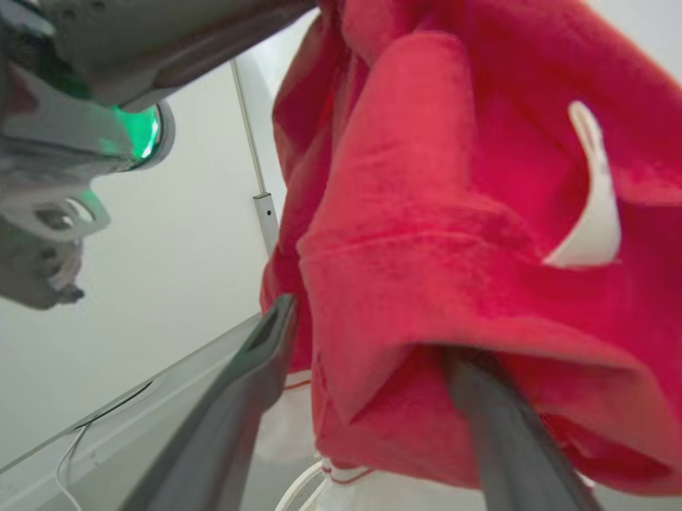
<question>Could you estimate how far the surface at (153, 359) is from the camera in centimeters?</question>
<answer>72.4 centimetres, roughly.</answer>
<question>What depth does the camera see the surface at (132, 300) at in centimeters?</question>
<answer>The surface at (132, 300) sits about 68.3 centimetres away.</answer>
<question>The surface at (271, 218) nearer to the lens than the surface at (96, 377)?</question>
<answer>No.</answer>
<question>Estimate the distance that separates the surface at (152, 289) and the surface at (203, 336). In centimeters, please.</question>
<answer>It's about 16.0 centimetres.</answer>
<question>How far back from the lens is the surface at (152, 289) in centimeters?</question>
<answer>The surface at (152, 289) sits about 70.8 centimetres away.</answer>
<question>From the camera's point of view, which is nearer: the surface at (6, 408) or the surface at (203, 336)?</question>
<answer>Looks like the surface at (6, 408).</answer>
